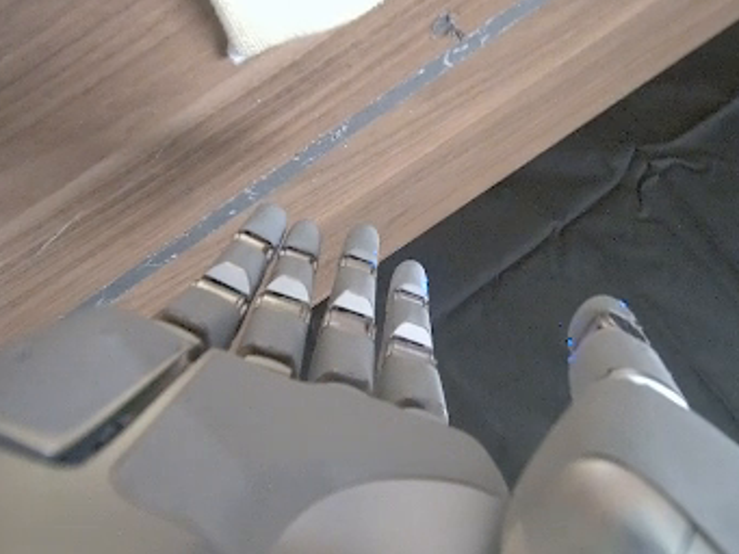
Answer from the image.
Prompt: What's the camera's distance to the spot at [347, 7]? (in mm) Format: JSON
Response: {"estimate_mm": 184}

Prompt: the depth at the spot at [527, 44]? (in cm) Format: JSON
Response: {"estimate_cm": 32.0}

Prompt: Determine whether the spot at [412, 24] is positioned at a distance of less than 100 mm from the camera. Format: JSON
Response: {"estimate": false}

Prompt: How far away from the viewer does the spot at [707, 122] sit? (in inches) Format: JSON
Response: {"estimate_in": 18.1}

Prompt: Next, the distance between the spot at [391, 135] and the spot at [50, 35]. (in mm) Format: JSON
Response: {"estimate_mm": 202}

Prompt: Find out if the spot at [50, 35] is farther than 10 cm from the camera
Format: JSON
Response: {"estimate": true}

